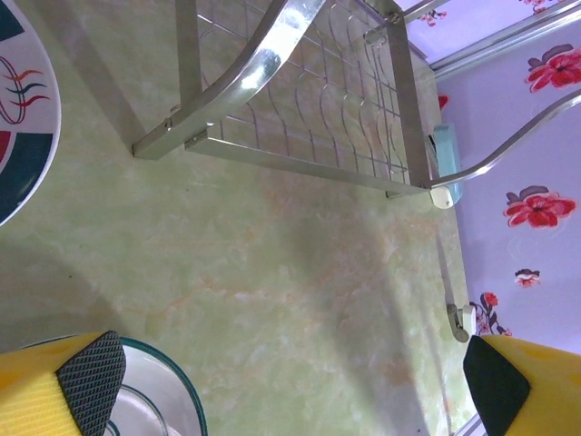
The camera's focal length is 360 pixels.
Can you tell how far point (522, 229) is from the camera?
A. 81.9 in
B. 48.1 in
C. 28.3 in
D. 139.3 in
C
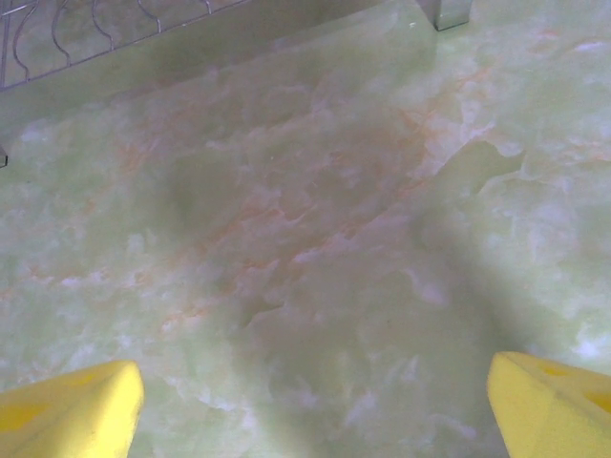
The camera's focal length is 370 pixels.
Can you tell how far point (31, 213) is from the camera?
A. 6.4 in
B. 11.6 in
B
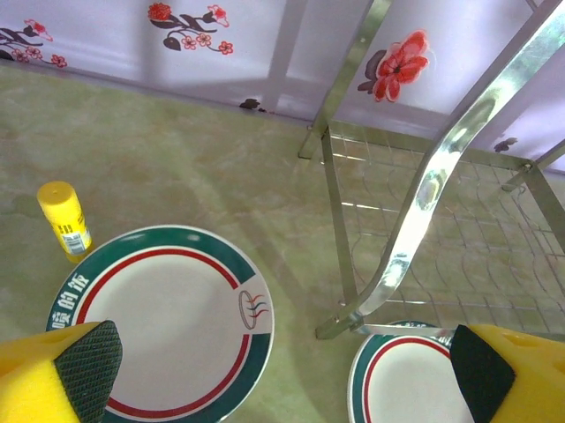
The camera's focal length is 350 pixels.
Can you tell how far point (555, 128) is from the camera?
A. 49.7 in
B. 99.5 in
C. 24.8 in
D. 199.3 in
C
